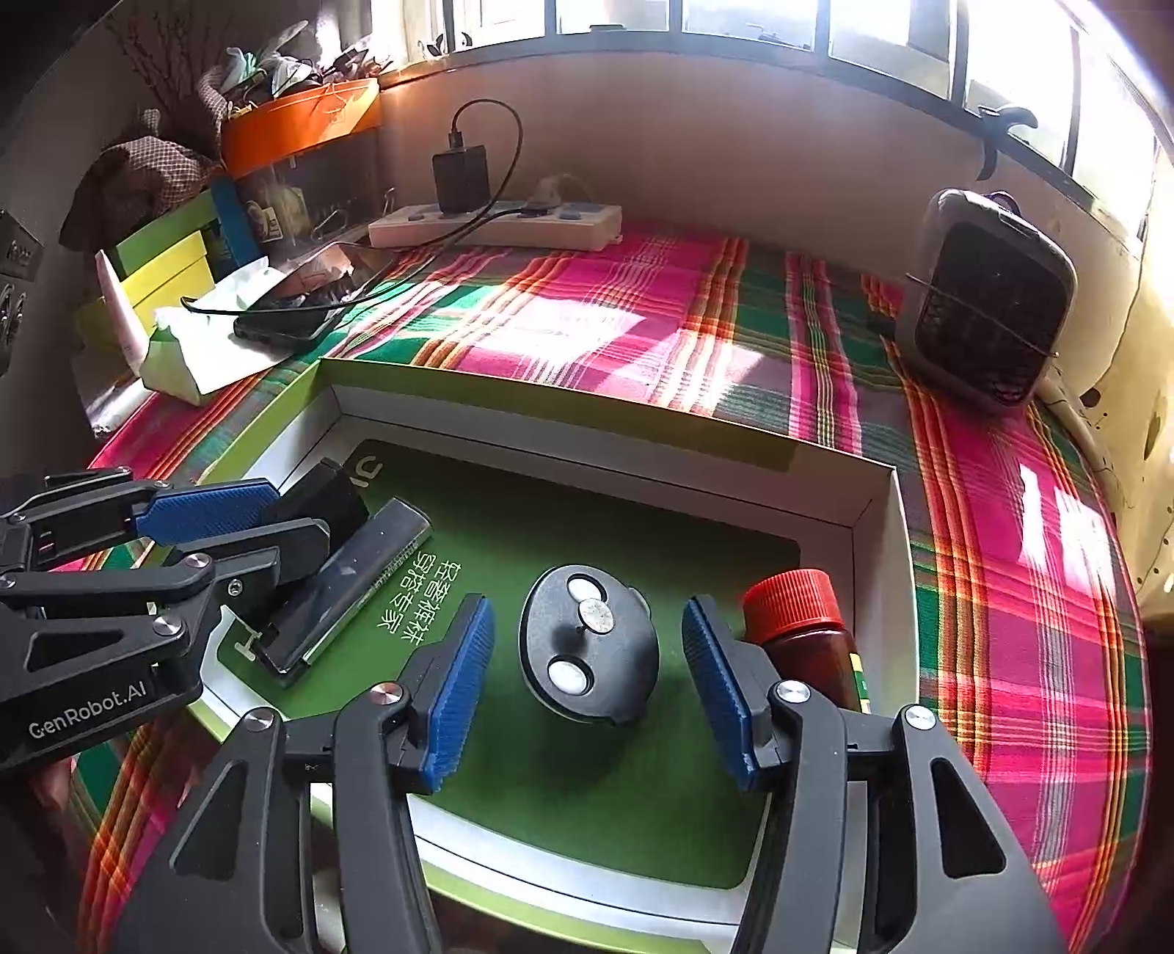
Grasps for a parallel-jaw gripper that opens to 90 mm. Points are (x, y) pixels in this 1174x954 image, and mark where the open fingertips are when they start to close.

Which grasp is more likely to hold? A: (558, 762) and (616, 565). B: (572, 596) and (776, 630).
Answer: A

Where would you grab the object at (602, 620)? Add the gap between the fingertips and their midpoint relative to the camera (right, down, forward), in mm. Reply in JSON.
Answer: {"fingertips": [[489, 649], [693, 656]], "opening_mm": 59, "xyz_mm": [2, 46, 122]}

